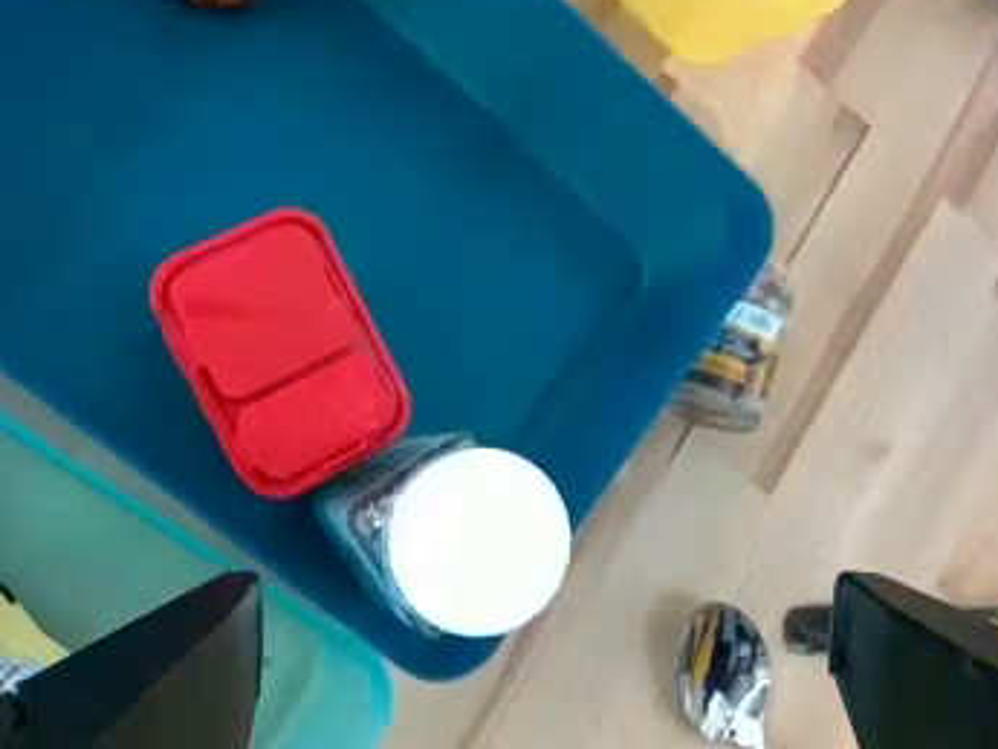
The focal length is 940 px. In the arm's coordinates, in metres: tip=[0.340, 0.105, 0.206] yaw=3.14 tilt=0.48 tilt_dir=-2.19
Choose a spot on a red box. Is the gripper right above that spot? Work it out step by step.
Red box: at (279, 351)
Going straight down, the gripper lands at: (374, 546)
Error right in the picture ~ -0.020 m
Error up in the picture ~ 0.048 m
Picture right, in the arm's axes = (cos(yaw), sin(yaw)) = (cos(3.14), sin(3.14)) = (-1.000, 0.002)
Picture up, in the arm's axes = (-sin(yaw), cos(yaw)) = (-0.002, -1.000)
Move = error right * picture right + error up * picture up = -0.020 * (-1.000, 0.002) + 0.048 * (-0.002, -1.000) = (0.020, -0.048) m
New position = tip + move = (0.340, 0.105) + (0.020, -0.048) = (0.360, 0.057) m
Length of the move = sqrt(0.020**2 + (-0.048)**2) = 0.052 m
Lined up (within 0.02 m)? 0.052 >= 0.02, so no
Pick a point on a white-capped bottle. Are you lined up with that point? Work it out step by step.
White-capped bottle: at (461, 536)
Going straight down, the gripper lands at: (374, 546)
Error right in the picture ~ 0.020 m
Error up in the picture ~ 0.003 m
Picture right, in the arm's axes = (cos(yaw), sin(yaw)) = (cos(3.14), sin(3.14)) = (-1.000, 0.002)
Picture up, in the arm's axes = (-sin(yaw), cos(yaw)) = (-0.002, -1.000)
Move = error right * picture right + error up * picture up = 0.020 * (-1.000, 0.002) + 0.003 * (-0.002, -1.000) = (-0.020, -0.003) m
New position = tip + move = (0.340, 0.105) + (-0.020, -0.003) = (0.320, 0.102) m
Length of the move = sqrt((-0.020)**2 + (-0.003)**2) = 0.02022 m
Lined up (within 0.02 m)? 0.02022 >= 0.02, so no
